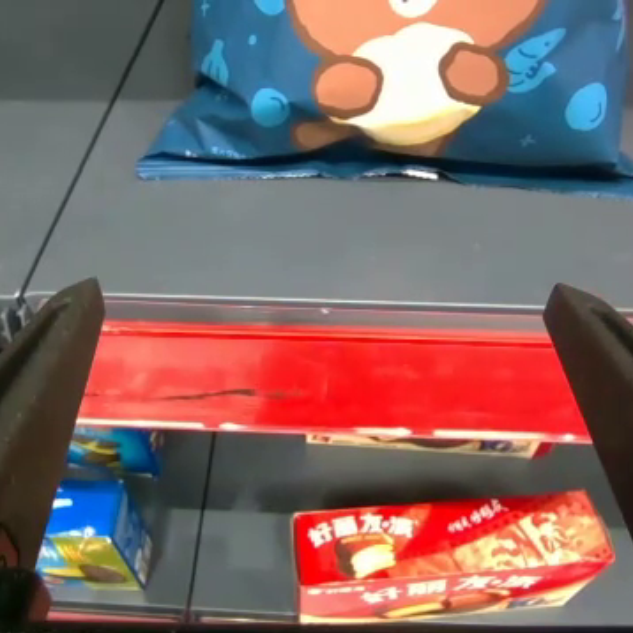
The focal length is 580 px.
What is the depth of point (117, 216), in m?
0.223
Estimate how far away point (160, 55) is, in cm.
29.7
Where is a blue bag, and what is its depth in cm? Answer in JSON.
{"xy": [457, 89], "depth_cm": 19.5}
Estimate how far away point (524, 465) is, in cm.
56.6
